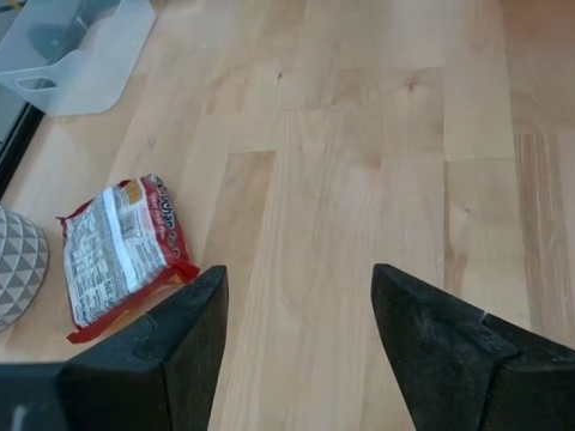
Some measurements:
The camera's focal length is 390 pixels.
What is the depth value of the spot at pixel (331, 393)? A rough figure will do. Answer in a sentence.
From the viewpoint of this photo, the spot at pixel (331, 393) is 10 inches away.

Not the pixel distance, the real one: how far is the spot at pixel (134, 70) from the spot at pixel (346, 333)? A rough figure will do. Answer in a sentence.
Measured in 3D, the distance from the spot at pixel (134, 70) to the spot at pixel (346, 333) is 16 inches.

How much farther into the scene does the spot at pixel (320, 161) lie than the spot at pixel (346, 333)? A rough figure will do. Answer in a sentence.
Subtracting the depth of the spot at pixel (346, 333) from that of the spot at pixel (320, 161) gives 3 inches.

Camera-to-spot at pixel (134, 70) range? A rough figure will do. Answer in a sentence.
The spot at pixel (134, 70) appears at a camera distance of 19 inches.

